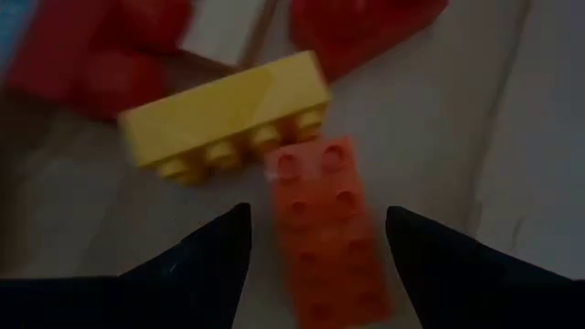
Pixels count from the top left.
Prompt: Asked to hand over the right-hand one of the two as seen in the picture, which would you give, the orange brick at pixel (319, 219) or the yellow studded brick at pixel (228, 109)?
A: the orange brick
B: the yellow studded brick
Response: A: the orange brick

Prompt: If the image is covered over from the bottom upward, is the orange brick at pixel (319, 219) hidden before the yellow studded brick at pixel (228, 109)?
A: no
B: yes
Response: B: yes

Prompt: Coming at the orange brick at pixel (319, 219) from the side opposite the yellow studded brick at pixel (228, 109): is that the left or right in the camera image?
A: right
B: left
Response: A: right

